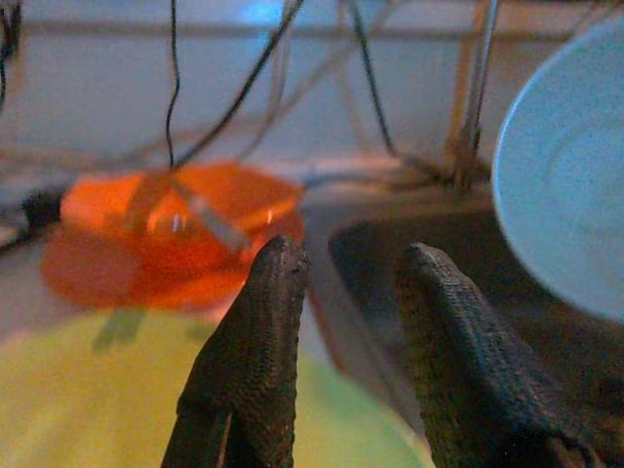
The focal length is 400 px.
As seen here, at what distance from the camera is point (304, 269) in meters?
0.093

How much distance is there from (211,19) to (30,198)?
27.2cm

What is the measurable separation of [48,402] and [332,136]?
42.3 cm

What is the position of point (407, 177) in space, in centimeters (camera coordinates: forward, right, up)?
(54.7, 13.0, 8.0)

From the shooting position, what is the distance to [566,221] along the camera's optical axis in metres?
0.237

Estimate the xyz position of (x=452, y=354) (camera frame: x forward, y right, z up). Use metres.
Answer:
(0.065, 0.023, -0.020)

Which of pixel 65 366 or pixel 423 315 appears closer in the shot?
pixel 423 315

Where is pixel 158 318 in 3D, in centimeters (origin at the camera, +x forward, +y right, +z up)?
(24.2, -9.6, -5.1)

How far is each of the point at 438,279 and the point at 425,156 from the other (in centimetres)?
50.4

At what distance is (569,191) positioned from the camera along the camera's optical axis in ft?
0.782

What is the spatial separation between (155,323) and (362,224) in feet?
0.891

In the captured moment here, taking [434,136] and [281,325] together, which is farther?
[434,136]

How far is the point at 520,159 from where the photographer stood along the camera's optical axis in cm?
23.4

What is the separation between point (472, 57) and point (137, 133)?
430 millimetres

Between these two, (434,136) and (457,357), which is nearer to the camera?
(457,357)

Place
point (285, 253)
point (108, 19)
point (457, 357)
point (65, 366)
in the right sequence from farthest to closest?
1. point (108, 19)
2. point (65, 366)
3. point (285, 253)
4. point (457, 357)

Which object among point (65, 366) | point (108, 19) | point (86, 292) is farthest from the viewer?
point (108, 19)

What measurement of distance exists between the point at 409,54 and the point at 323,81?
0.115 meters

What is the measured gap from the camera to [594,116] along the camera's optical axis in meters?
0.230

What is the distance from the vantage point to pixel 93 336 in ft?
0.744

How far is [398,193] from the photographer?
530mm

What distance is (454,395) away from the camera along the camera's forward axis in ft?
0.206

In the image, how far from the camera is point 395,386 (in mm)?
212
